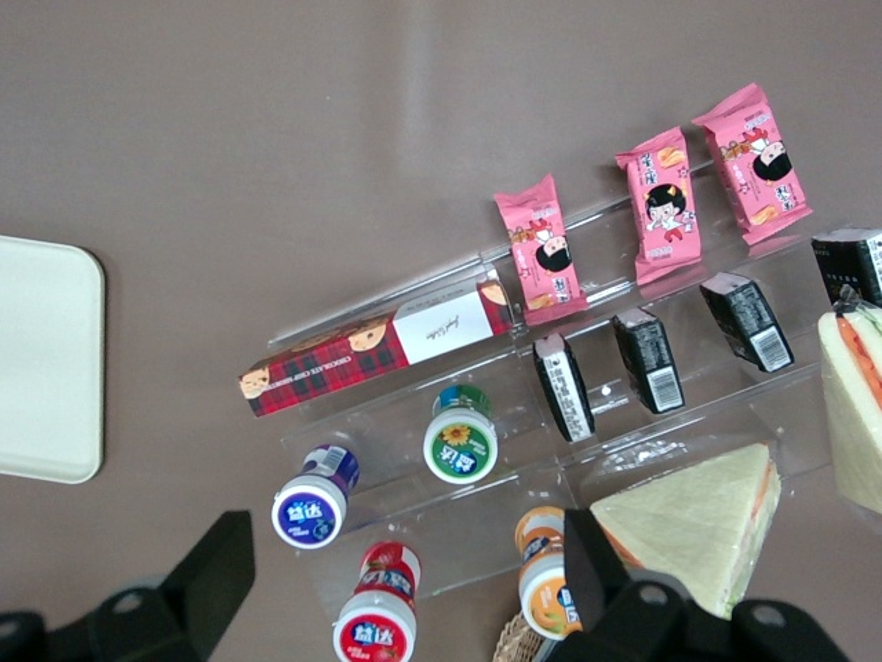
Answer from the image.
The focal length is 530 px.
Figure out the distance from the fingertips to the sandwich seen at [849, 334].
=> roughly 13.8in
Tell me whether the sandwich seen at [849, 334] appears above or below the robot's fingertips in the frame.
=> above
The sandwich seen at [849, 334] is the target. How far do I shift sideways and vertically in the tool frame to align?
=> 11.1in right; 1.0in up
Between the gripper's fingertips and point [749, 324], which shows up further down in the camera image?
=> the gripper's fingertips
